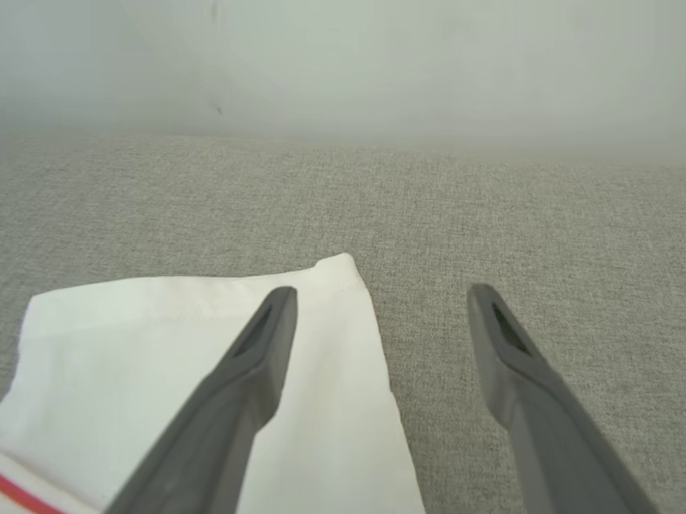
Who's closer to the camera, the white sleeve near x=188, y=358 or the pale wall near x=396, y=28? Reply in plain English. In the depth comparison of the white sleeve near x=188, y=358 and the pale wall near x=396, y=28, the closer one is the white sleeve.
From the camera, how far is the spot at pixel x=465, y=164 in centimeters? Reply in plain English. The spot at pixel x=465, y=164 lies at roughly 19.0 centimeters from the camera.
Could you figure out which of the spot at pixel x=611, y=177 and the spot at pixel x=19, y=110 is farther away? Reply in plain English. When the spot at pixel x=611, y=177 and the spot at pixel x=19, y=110 are compared by camera distance, the farther is the spot at pixel x=19, y=110.
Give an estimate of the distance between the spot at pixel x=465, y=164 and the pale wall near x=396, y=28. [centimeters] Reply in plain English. The pale wall near x=396, y=28 lies at a distance from the spot at pixel x=465, y=164 of about 18.2 centimeters.
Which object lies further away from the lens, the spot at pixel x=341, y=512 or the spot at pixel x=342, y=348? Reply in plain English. Ranking the spot at pixel x=341, y=512 and the spot at pixel x=342, y=348 by depth, the farther comes out as the spot at pixel x=342, y=348.
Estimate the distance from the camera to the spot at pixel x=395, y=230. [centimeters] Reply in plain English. The image puts the spot at pixel x=395, y=230 at a depth of 16.5 centimeters.
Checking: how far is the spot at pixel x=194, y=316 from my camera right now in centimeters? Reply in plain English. The spot at pixel x=194, y=316 is at a depth of 15.8 centimeters.
